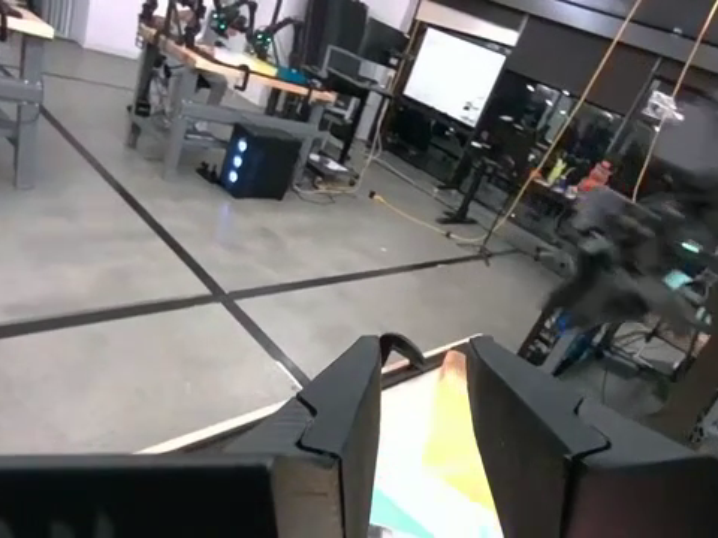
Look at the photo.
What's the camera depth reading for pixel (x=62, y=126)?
Pixel (x=62, y=126) is at a depth of 3.47 meters.
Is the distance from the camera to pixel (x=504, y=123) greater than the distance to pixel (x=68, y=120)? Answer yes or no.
yes
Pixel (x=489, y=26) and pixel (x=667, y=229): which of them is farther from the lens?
Looking at pixel (x=489, y=26) and pixel (x=667, y=229), the one further back is pixel (x=489, y=26).
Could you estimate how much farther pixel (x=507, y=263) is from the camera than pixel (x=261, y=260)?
The distance from the camera to pixel (x=507, y=263) exceeds that to pixel (x=261, y=260) by 1.45 meters.
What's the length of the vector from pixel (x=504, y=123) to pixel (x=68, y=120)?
The direct distance between pixel (x=504, y=123) and pixel (x=68, y=120) works out to 3.44 meters.
